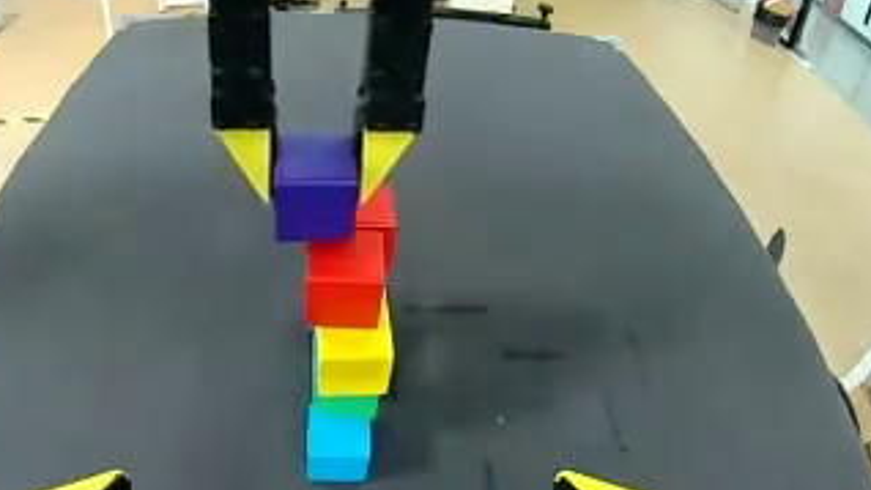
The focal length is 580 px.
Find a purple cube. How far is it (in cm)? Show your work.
Location: (319, 162)
Opposite edges: (316, 135), (316, 239)
Apparent size = 239 − 135 = 104 px
Actual size ≈ 4.0 cm
Distance = focal length × actual size / apparent size = 580 × 4.0 / 104 = 22.3 cm
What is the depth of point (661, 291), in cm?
39.0
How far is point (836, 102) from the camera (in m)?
2.727
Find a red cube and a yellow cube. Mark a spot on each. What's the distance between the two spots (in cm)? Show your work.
Red cube: pixel (349, 272), depth ≈ 22.6 cm
Yellow cube: pixel (354, 359), depth ≈ 23.5 cm
Gap in the image plane ≈ 3.6 cm
Depth gap = 23.5 − 22.6 = 0.9 cm
Total distance = √(gap in the image plane² + depth gap²) = √(3.6² + 0.9²) = 3.7 cm
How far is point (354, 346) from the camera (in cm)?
23.6
